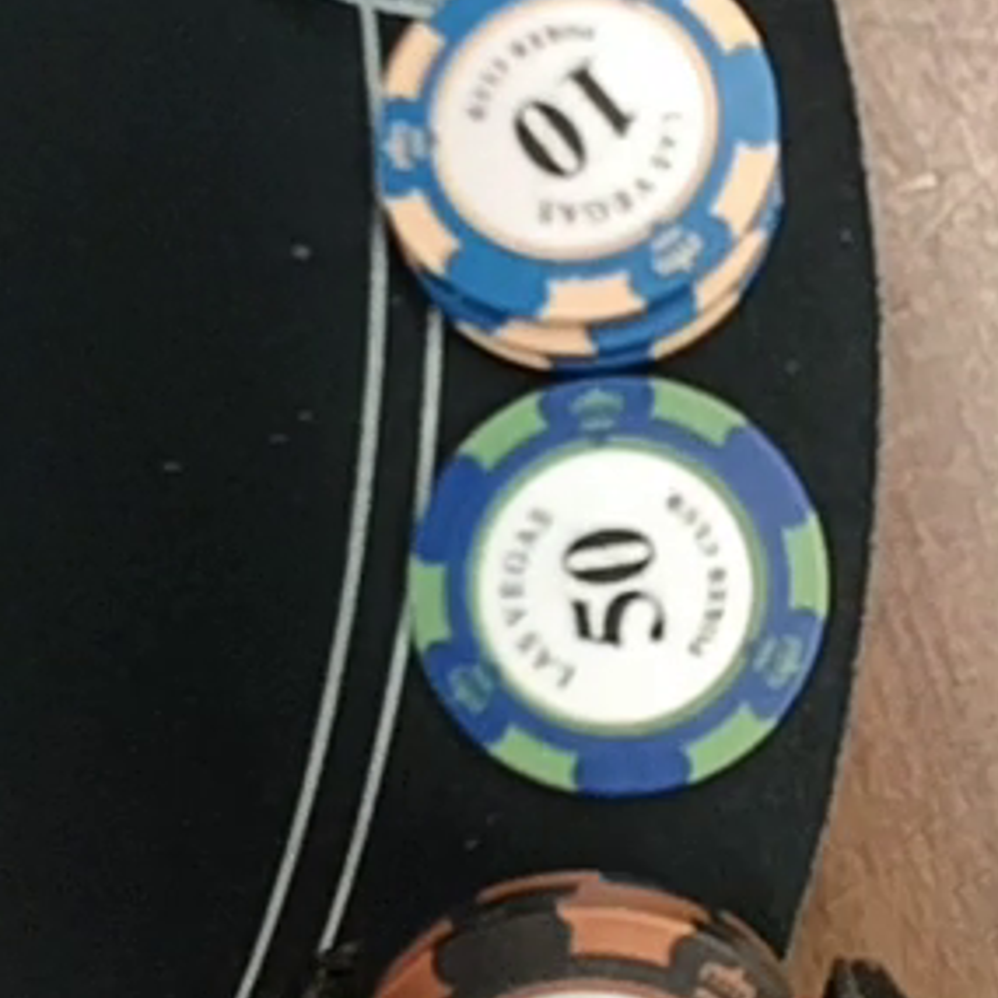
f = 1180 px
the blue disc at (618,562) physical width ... 0.039 m
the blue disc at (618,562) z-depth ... 0.109 m
